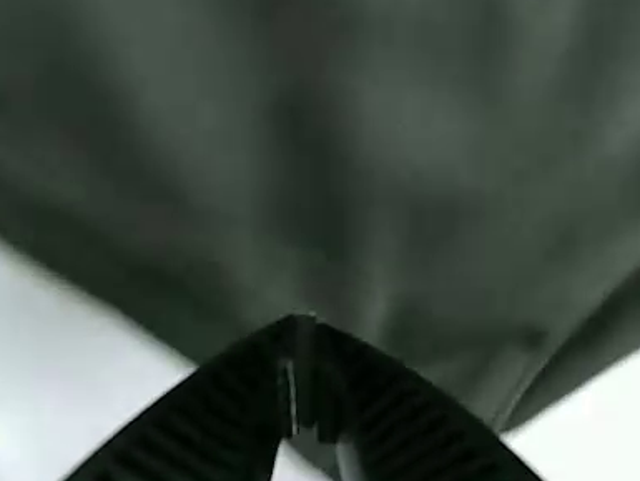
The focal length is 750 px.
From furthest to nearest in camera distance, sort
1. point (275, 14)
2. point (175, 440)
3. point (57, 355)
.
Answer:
point (57, 355) → point (275, 14) → point (175, 440)

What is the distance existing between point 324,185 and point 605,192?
0.179 feet

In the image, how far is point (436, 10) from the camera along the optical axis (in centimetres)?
12.8

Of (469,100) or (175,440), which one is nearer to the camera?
(175,440)

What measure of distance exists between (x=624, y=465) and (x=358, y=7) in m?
0.125

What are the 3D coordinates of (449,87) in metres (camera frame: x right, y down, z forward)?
(0.023, -0.028, 0.135)

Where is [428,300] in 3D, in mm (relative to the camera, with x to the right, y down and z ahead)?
(22, 12, 155)

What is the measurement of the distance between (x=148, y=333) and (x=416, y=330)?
0.056 meters

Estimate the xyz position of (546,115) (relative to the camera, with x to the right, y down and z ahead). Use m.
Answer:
(0.042, -0.023, 0.137)

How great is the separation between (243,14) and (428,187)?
4.6cm

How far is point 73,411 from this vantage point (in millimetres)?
168

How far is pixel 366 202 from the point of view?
14.5cm

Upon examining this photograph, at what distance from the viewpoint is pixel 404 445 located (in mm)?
99

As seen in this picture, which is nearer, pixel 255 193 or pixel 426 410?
pixel 426 410

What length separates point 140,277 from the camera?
153mm

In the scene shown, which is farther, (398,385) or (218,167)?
(218,167)

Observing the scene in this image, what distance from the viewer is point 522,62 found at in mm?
133

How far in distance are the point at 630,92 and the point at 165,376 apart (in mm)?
110

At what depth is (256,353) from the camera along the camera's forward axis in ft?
0.396

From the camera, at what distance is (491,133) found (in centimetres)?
13.9

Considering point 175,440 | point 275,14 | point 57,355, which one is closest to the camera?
point 175,440

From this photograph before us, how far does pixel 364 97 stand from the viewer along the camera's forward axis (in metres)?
0.135

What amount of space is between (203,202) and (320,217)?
0.89 inches
